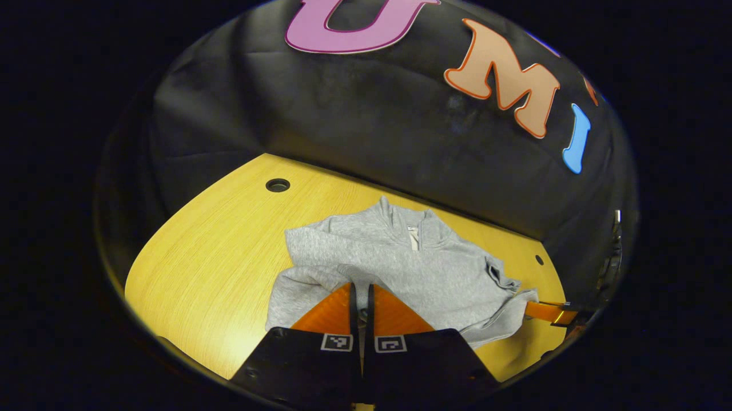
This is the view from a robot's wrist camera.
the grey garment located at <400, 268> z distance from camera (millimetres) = 244
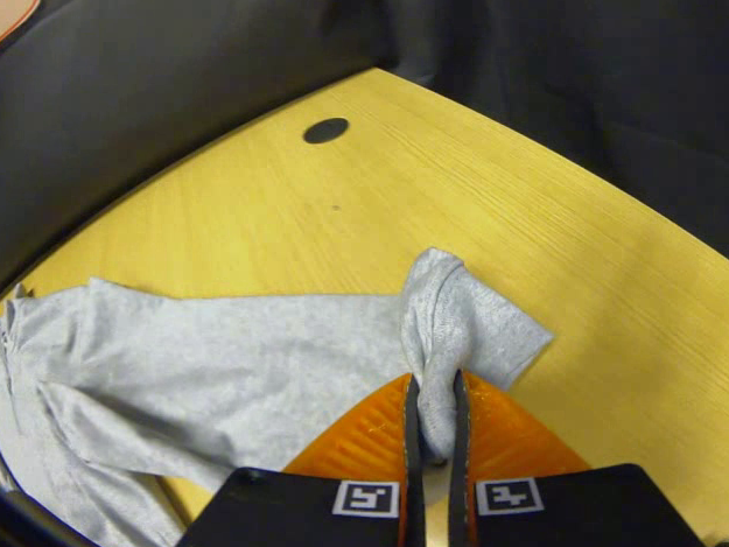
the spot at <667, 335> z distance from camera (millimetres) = 161
